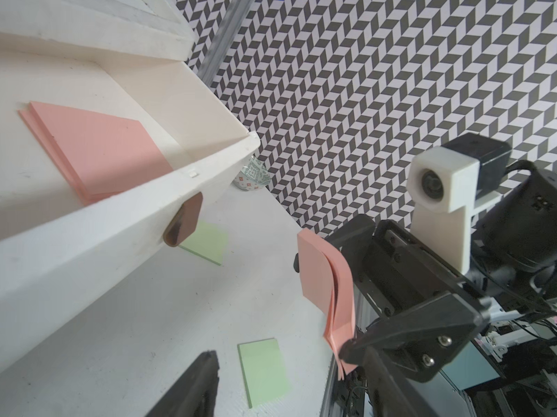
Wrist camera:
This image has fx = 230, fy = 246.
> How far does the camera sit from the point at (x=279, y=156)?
74.0 centimeters
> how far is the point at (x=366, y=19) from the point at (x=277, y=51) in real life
22.5 centimeters
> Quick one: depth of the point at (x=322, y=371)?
41.3 centimeters
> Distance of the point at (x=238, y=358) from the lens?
32.7 centimeters
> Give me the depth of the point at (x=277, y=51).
66.3 centimeters
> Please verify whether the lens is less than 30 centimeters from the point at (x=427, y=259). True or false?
true
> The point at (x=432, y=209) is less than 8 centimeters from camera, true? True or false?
false
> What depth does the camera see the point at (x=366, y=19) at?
57.4 centimeters
